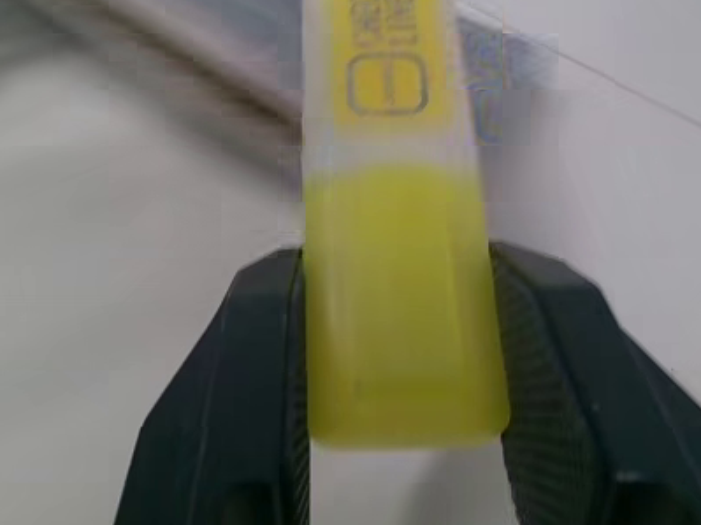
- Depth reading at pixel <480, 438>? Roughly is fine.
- Approximately 82 mm
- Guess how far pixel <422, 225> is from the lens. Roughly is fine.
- Approximately 89 mm
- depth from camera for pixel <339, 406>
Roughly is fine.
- Approximately 82 mm
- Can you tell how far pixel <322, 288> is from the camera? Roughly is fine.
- Approximately 88 mm
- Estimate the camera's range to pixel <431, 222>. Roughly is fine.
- Approximately 90 mm
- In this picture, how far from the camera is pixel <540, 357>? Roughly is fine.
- Approximately 71 mm
